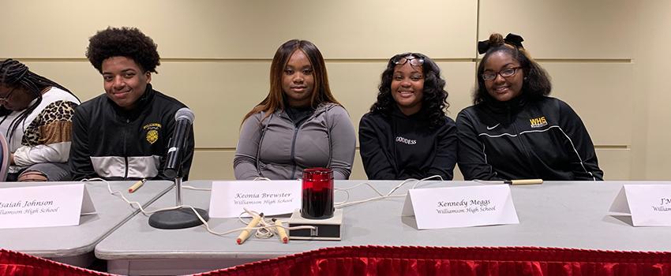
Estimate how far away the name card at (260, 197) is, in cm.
105.6
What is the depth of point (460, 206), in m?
0.974
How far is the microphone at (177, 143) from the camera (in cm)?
94.6
